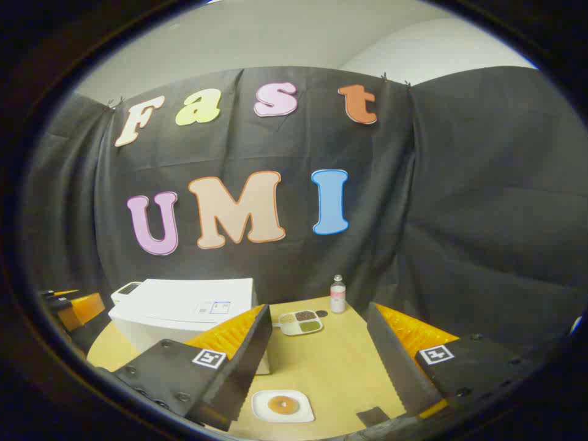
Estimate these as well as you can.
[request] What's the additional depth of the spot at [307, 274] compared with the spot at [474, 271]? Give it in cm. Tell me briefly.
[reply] Estimated 36.0 cm.
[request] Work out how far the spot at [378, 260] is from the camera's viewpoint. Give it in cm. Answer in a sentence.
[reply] Its depth is about 89.3 cm.
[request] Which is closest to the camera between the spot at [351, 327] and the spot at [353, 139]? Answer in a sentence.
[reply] It's the spot at [351, 327].
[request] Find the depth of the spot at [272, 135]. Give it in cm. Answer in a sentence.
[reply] That's 75.6 cm.
